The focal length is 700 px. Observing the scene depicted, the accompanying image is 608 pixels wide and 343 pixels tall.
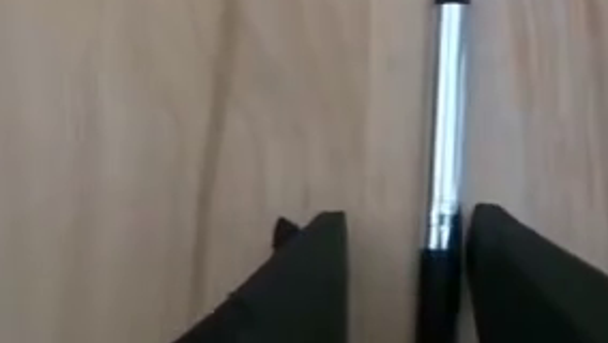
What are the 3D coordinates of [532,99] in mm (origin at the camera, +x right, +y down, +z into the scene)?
(36, -11, 108)

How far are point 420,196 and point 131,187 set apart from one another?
4.6 centimetres

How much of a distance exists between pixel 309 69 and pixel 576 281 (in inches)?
2.12

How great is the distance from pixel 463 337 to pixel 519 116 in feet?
0.12

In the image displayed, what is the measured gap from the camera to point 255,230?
0.361 ft

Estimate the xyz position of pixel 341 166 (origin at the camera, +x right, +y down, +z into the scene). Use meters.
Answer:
(0.006, -0.001, 0.109)

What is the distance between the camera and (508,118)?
4.22 inches

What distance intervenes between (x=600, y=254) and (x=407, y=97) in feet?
0.12

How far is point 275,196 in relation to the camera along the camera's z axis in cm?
11.0

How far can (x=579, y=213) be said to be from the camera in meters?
0.11

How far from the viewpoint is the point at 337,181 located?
0.359 ft

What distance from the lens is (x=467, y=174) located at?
0.345ft

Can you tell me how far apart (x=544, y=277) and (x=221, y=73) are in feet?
0.20

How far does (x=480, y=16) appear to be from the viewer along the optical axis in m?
0.11

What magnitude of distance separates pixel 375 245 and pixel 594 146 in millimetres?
38

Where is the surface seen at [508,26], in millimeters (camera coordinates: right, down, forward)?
(33, -24, 110)

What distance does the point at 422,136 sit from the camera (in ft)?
0.35

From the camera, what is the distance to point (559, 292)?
74mm
